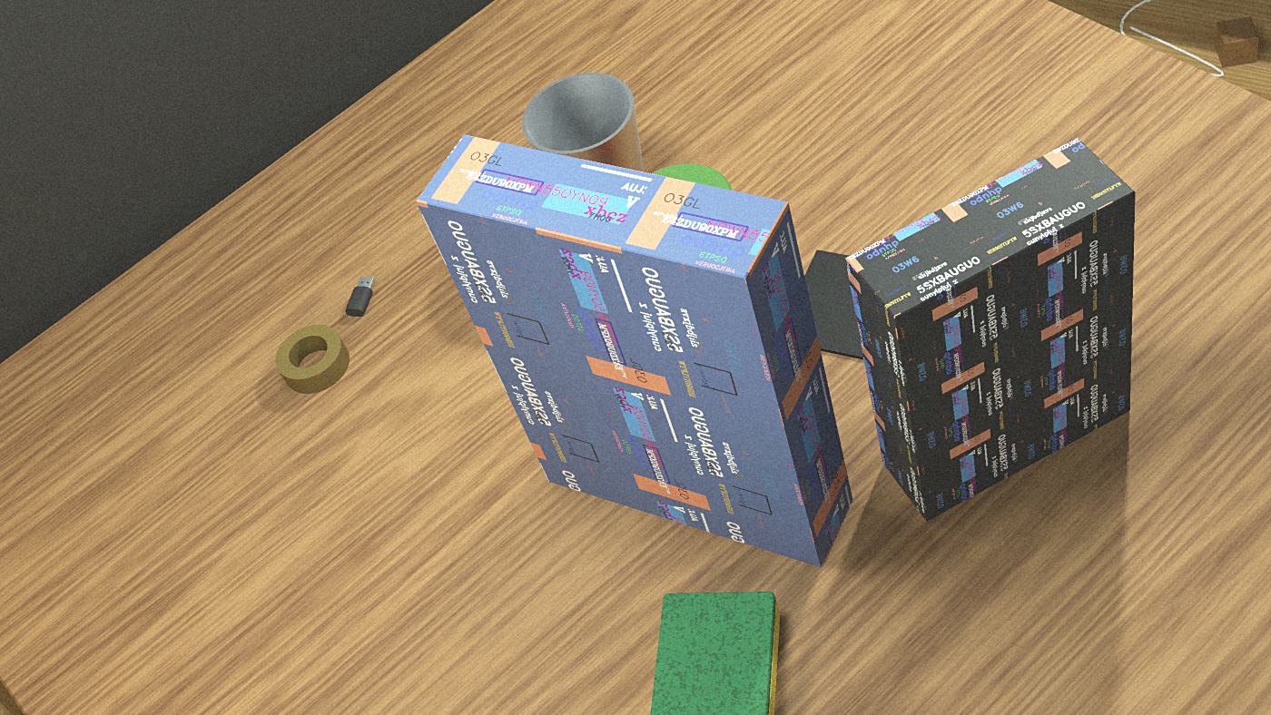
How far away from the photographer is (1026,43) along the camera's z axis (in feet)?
4.30

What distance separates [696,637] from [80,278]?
710mm

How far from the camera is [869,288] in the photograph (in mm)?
910

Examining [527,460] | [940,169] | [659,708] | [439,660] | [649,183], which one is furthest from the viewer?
[940,169]

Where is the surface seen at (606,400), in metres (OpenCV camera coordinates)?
(-0.018, 0.027, 1.004)

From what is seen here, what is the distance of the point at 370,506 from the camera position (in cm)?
116.5

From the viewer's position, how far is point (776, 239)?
0.85 metres

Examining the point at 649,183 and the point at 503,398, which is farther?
the point at 503,398

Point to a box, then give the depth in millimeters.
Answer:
(649,339), 921 millimeters

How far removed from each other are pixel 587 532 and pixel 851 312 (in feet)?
0.83

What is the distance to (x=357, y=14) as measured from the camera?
1467 millimetres

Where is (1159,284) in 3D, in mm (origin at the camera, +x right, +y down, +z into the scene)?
(371, -52, 1130)

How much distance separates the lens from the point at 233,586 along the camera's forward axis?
114.8 centimetres

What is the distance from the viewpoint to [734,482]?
1.01 meters

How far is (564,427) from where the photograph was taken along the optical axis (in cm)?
106.2

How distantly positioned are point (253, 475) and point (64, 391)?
216 mm

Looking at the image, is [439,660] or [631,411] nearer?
[631,411]

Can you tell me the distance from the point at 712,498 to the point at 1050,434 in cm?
22.6
